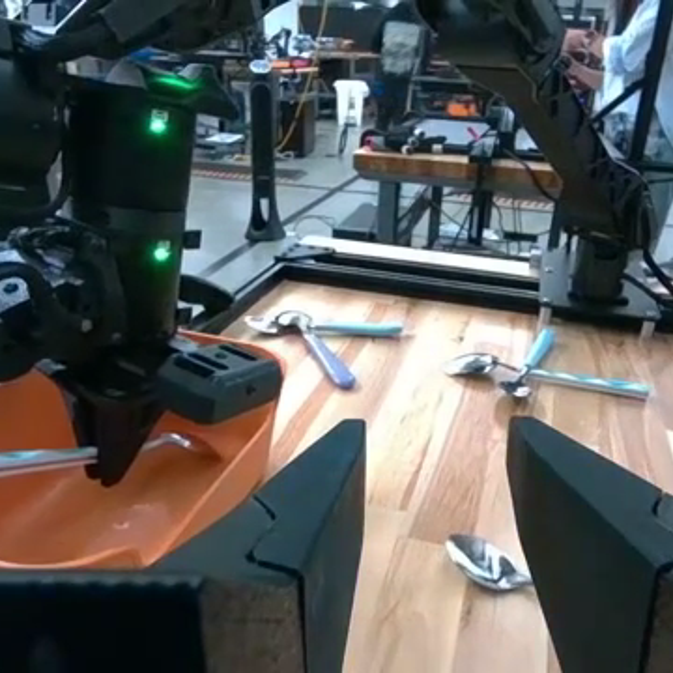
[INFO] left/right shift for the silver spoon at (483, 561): 4.1 centimeters to the right
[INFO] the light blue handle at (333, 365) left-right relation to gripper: Left
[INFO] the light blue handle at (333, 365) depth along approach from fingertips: 40.2 centimeters
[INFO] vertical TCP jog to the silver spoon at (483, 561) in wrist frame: 17.2 centimeters down
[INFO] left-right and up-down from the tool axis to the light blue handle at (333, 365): 6.1 centimeters to the left; 14.8 centimeters down
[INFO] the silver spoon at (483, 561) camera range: 33.3 centimeters
